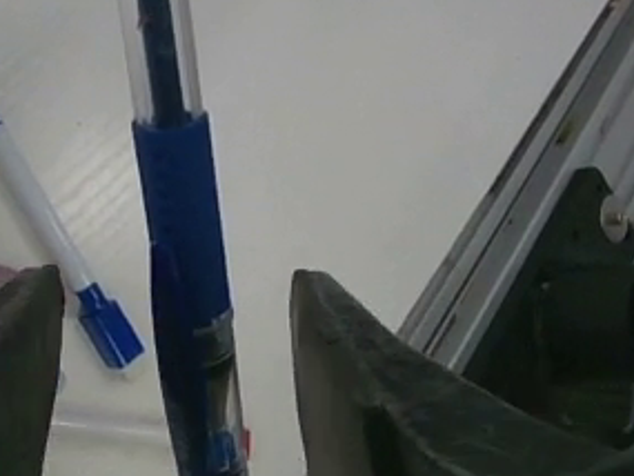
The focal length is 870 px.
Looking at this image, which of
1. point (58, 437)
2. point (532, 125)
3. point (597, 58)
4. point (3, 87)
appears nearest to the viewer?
point (58, 437)

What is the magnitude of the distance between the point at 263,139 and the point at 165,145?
27.3 cm

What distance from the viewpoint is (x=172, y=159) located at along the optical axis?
0.113 metres

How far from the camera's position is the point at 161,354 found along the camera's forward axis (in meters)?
0.127

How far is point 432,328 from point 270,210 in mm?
117

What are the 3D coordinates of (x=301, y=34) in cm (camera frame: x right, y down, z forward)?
(-0.8, -9.4, 40.2)

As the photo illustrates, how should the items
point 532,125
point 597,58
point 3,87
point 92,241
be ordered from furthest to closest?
point 597,58
point 532,125
point 92,241
point 3,87

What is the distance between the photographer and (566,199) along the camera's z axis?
52.7cm

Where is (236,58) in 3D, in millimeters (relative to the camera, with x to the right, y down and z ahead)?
(-35, -78, 375)

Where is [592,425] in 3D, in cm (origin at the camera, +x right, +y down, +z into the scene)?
(14.8, 10.1, 50.0)

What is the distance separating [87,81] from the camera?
32.4 cm

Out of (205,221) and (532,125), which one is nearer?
(205,221)

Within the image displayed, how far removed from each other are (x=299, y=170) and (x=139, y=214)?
88 mm

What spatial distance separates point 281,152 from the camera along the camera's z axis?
15.32 inches

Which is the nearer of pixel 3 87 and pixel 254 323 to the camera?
pixel 254 323

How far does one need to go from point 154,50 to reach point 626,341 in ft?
1.290

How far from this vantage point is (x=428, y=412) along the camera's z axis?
82 mm

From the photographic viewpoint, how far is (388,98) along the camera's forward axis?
1.445ft

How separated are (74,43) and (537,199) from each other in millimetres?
296

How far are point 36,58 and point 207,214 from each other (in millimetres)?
221

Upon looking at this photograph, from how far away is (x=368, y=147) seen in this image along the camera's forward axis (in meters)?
0.428

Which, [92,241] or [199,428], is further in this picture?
[92,241]

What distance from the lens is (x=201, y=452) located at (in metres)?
0.132
